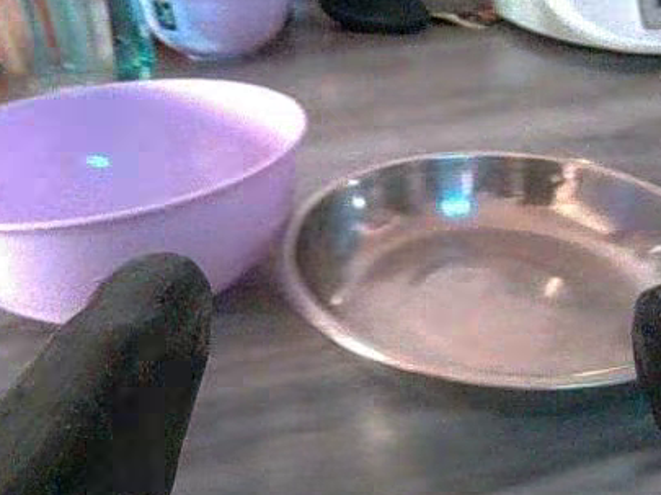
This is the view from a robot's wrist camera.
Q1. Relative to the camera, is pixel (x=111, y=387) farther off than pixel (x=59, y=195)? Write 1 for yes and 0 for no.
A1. 0

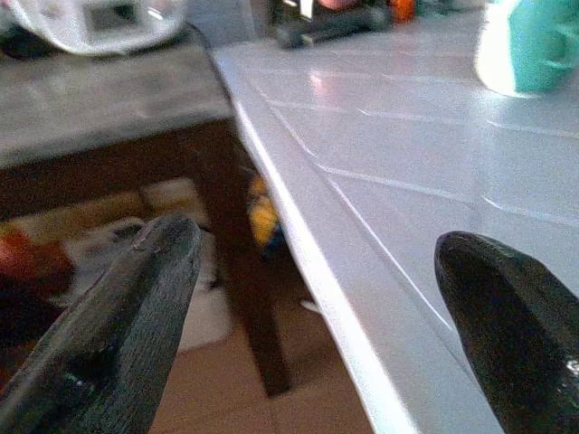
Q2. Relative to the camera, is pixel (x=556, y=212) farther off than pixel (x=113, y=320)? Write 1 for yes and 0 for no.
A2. 1

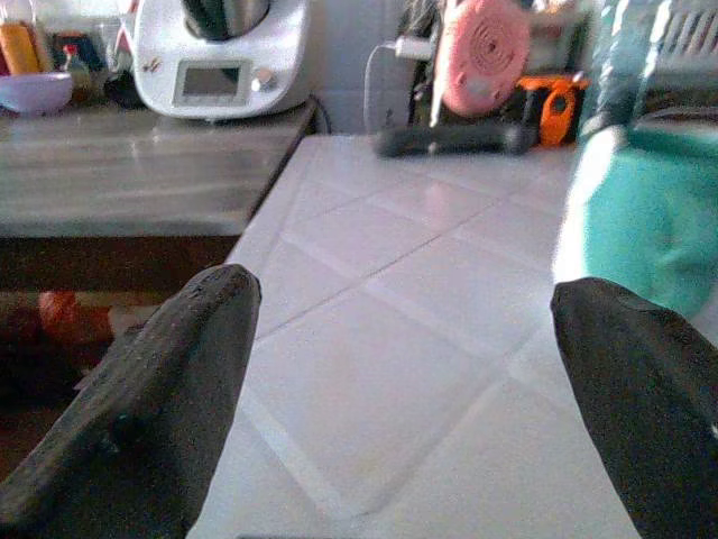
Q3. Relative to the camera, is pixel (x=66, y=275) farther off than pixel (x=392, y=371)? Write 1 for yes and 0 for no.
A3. 1

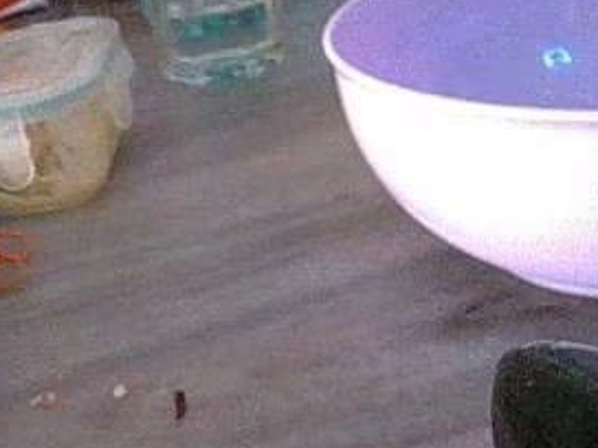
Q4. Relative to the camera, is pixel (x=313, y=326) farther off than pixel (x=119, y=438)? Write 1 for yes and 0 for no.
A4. 1

